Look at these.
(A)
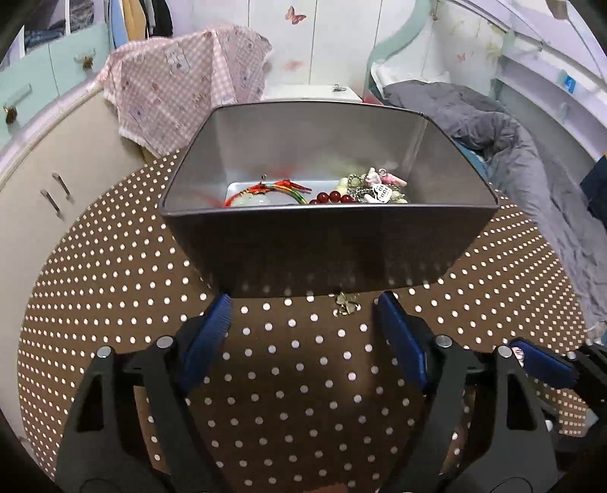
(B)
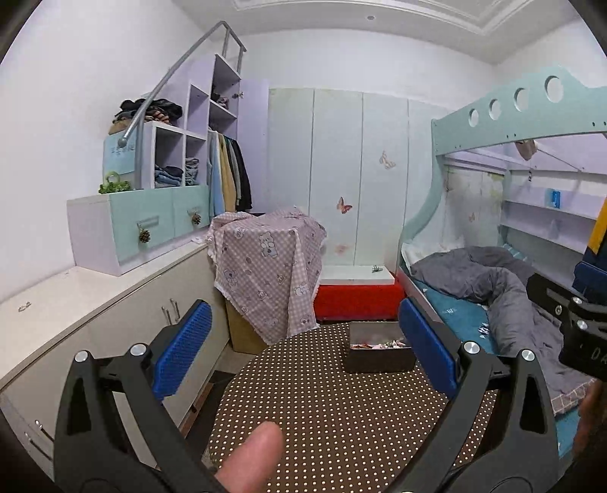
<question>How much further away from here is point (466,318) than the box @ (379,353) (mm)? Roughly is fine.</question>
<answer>593</answer>
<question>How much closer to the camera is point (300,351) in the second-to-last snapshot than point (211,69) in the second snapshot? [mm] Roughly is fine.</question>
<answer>1021</answer>
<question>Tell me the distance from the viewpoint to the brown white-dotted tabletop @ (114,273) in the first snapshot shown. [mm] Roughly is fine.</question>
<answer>125</answer>
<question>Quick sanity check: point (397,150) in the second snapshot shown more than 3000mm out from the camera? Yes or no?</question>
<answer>no</answer>
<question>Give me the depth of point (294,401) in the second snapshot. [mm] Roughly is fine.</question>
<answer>335</answer>
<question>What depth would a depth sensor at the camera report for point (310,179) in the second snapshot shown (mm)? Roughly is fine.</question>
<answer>1828</answer>
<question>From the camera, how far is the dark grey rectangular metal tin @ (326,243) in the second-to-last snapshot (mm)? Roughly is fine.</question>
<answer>86</answer>
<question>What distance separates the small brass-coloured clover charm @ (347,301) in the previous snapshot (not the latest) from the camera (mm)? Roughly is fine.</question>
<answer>123</answer>
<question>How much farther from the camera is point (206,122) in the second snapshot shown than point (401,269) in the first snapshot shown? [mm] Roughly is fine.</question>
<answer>1097</answer>
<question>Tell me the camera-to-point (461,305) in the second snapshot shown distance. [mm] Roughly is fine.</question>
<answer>1092</answer>
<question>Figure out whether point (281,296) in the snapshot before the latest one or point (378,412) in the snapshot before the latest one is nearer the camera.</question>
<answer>point (378,412) in the snapshot before the latest one</answer>
